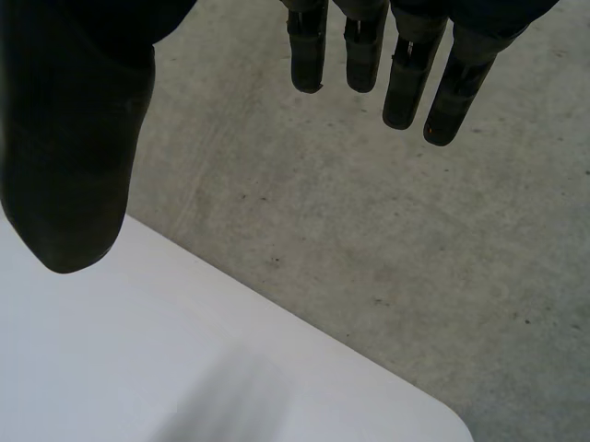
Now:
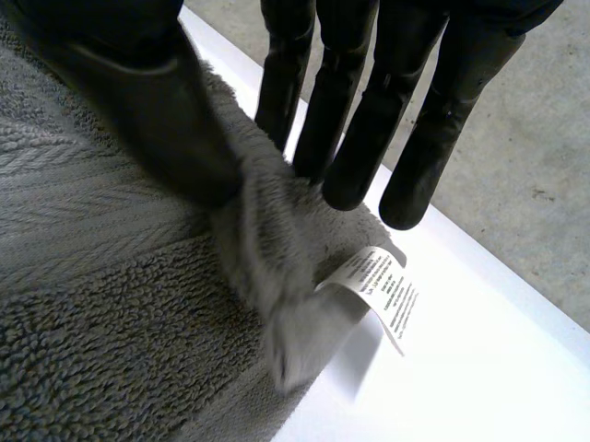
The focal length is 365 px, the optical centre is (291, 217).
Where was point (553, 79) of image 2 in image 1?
[365, 222]
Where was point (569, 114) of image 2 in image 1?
[382, 244]
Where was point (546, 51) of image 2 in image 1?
[355, 203]
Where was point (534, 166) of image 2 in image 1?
[369, 282]
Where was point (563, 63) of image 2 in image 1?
[368, 210]
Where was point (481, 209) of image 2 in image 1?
[342, 319]
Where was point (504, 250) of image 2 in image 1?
[366, 348]
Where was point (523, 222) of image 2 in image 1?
[373, 324]
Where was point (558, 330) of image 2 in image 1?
[404, 415]
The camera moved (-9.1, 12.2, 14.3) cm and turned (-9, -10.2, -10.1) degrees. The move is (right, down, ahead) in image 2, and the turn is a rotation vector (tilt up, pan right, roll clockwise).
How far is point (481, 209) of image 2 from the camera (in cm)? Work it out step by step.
In image 1: (342, 319)
Lens distortion: small
Corrected for the turn = (342, 319) rotated by (9, 10.2, 10.1) degrees = (393, 275)
Shift in x = 393 - 481 = -88 px
Pixels from centre = 393 - 291 = 102 px
Depth = (focal length * move right - pixels from centre * move ahead) / shift = (365 * (-9.1) - 102 * 14.3) / (-88) = (-3321.5 - 1458.6) / (-88) = -4780.1 / (-88) = 54.3 cm
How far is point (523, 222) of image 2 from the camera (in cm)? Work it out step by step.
In image 1: (373, 324)
Lens distortion: small
Corrected for the turn = (373, 324) rotated by (9, 10.2, 10.1) degrees = (424, 287)
Shift in x = 424 - 523 = -99 px
Pixels from centre = 424 - 291 = 133 px
Depth = (focal length * move right - pixels from centre * move ahead) / shift = (365 * (-9.1) - 133 * 14.3) / (-99) = (-3321.5 - 1901.9) / (-99) = -5223.4 / (-99) = 52.8 cm
